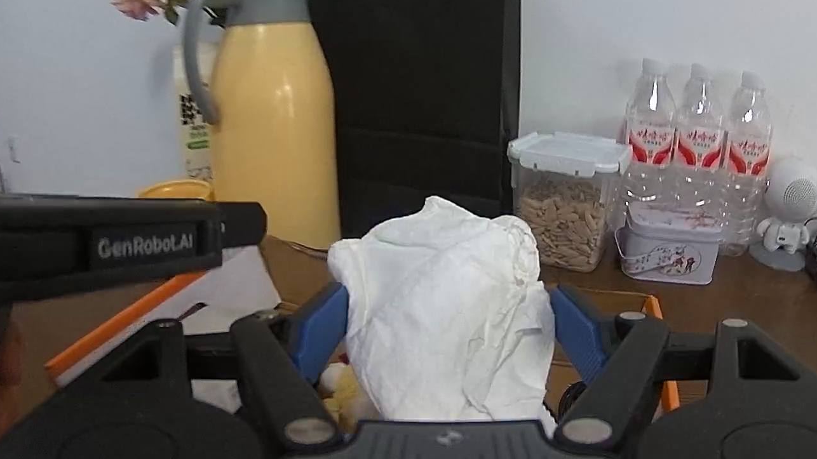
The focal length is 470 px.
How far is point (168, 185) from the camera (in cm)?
48.6
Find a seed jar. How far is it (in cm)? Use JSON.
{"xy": [565, 199], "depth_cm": 47.0}
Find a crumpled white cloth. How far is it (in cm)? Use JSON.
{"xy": [447, 307], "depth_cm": 12.5}
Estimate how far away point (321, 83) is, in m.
0.450
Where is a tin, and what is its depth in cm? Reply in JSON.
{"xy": [669, 253], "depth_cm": 44.9}
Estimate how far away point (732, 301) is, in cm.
41.5
